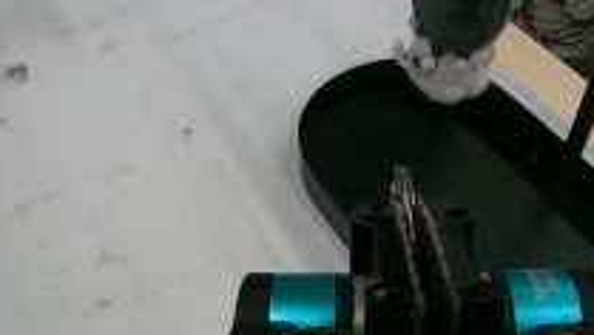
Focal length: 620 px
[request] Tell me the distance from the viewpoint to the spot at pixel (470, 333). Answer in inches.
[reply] 3.0 inches
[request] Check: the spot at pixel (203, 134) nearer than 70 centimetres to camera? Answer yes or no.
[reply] Yes
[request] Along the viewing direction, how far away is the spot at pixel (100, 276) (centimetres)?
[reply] 36.8 centimetres
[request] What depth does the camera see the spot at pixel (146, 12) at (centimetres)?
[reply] 55.6 centimetres
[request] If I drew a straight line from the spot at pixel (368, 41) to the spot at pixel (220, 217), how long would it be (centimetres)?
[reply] 21.5 centimetres
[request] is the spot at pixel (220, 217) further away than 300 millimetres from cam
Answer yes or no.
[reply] Yes
